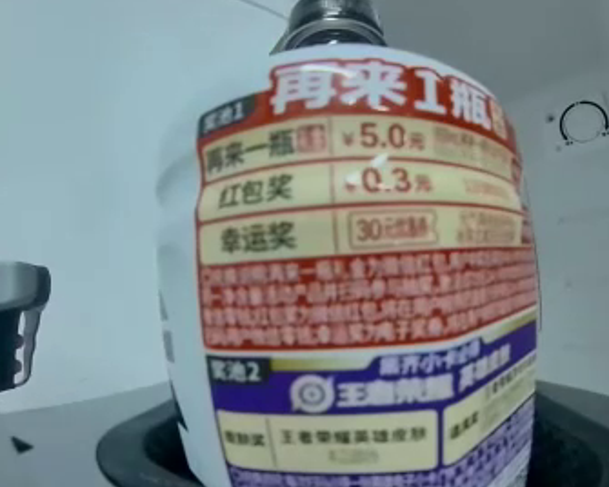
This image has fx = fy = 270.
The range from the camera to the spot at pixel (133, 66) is 0.692 m.
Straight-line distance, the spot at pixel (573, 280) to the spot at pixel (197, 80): 1.392 m.
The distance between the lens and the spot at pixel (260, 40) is 0.943 m.
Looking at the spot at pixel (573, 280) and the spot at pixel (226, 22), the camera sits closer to the spot at pixel (573, 280).
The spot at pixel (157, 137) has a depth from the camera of 0.727 m.
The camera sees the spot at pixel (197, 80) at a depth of 0.801 m.
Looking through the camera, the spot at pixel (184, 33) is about 0.779 m away.
